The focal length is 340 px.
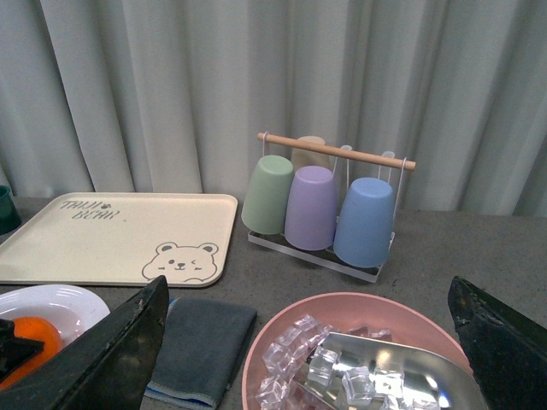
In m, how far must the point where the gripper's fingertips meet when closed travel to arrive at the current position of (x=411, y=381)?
0.249

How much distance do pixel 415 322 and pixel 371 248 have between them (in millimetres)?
135

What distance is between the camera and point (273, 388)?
0.981 feet

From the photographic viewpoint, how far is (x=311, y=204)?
18.31 inches

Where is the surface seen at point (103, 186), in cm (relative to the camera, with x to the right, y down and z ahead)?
(-36.3, -4.8, 72.4)

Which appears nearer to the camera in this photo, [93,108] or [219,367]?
[219,367]

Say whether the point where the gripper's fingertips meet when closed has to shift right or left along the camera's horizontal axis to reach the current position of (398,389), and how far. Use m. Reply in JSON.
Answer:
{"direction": "right", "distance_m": 0.097}

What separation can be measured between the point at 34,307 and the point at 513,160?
83.0 cm

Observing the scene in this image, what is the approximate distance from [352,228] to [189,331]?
24.6 cm

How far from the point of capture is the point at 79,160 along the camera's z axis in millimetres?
693

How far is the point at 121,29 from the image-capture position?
57.2 cm

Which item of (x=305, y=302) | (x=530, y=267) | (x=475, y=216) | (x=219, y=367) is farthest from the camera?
(x=475, y=216)

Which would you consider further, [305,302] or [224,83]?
[224,83]

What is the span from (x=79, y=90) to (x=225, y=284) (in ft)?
1.392

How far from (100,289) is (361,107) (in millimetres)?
558

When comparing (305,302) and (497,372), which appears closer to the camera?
(497,372)

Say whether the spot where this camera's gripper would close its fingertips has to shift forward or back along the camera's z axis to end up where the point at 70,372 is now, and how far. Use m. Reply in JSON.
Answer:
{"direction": "back", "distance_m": 0.037}

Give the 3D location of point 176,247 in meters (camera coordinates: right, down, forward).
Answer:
(-0.168, 0.066, 0.589)

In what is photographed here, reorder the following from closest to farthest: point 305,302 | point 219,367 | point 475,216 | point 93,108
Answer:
point 305,302, point 219,367, point 93,108, point 475,216

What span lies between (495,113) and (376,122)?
0.720 feet

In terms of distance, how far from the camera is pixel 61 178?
722 mm

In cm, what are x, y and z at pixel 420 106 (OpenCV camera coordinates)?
(28.1, -19.7, 64.7)

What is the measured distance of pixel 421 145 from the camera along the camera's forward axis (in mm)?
690

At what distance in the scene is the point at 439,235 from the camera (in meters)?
0.637

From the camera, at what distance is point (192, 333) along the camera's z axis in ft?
1.367

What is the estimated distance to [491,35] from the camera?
1.790 ft

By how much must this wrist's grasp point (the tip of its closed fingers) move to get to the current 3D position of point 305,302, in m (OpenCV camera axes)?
(0.025, 0.073, 0.248)
